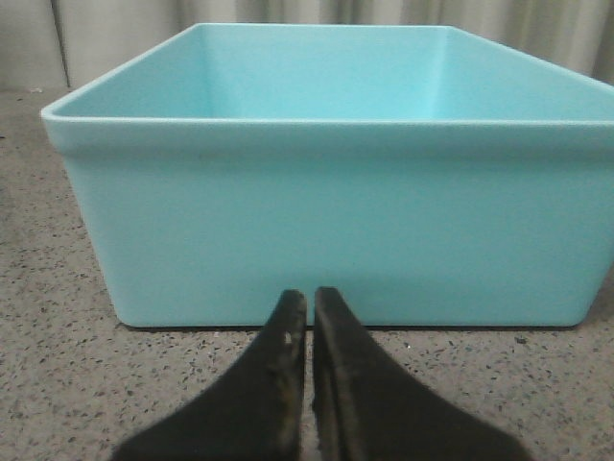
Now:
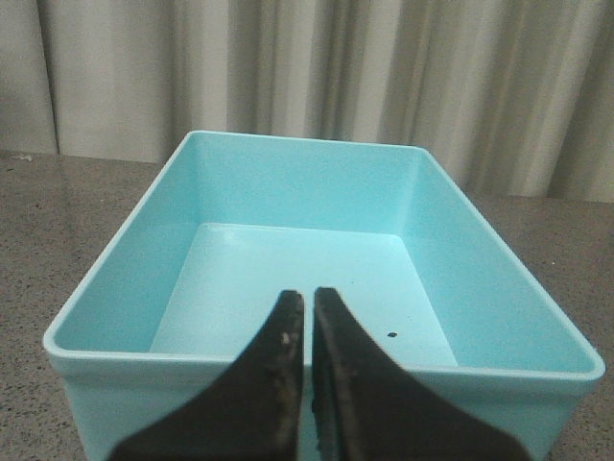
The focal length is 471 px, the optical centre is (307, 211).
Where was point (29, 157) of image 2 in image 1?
[39, 89]
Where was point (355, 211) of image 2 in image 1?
[377, 104]
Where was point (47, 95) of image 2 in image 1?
[52, 23]
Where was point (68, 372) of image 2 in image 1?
[71, 144]
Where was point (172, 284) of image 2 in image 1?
hidden
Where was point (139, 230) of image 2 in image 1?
[147, 78]
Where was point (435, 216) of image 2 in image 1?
[465, 83]
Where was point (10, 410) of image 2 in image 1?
[23, 267]
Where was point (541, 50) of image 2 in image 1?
out of view
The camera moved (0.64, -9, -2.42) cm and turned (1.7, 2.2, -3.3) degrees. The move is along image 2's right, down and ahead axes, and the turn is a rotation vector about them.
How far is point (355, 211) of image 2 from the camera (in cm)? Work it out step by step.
Match in image 1: (377, 104)
Lens distortion: small
Without the rotation = (377, 104) rotated by (-1.7, -2.2, 3.3) degrees = (364, 123)
Parallax in y = 123 - 211 = -88 px
Pixels from centre = 123 - 211 = -88 px
Depth = (focal length * move down - pixels from centre * move ahead) / parallax = (471 * (-9) - (-88) * (-2.42)) / (-88) = (-4239 - 212.96) / (-88) = -4451.96 / (-88) = 50.6 cm
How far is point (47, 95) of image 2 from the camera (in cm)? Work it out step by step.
Match in image 1: (52, 23)
Lens distortion: small
Without the rotation = (52, 23) rotated by (-1.7, -2.2, 3.3) degrees = (42, 20)
Parallax in y = 20 - 95 = -75 px
Pixels from centre = 20 - 211 = -191 px
Depth = (focal length * move down - pixels from centre * move ahead) / parallax = (471 * (-9) - (-191) * (-2.42)) / (-75) = (-4239 - 462.22) / (-75) = -4701.22 / (-75) = 62.7 cm
